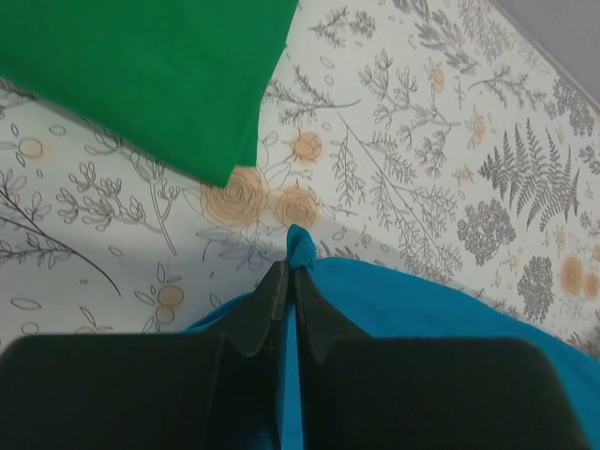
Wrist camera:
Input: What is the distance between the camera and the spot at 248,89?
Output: 19.4 centimetres
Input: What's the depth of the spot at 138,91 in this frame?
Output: 16.5 centimetres
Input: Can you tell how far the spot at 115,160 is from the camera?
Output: 18.0 centimetres
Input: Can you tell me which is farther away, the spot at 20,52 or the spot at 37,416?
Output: the spot at 20,52
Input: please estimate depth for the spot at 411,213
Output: 26.7 centimetres
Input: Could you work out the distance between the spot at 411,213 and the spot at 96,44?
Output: 21.5 centimetres
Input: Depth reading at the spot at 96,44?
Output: 15.4 centimetres
